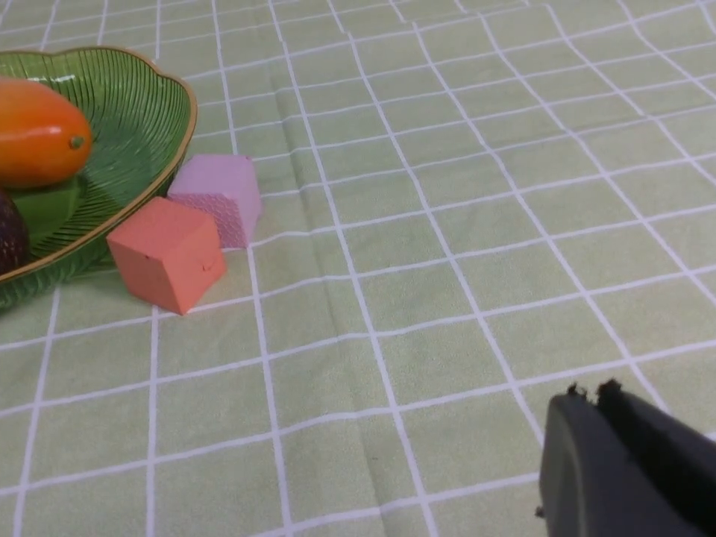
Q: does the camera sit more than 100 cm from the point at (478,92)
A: No.
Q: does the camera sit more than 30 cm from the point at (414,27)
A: Yes.
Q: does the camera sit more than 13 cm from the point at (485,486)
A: Yes.
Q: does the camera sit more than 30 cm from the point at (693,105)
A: Yes.
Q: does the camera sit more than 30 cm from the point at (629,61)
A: Yes.
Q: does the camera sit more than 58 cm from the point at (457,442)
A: No.
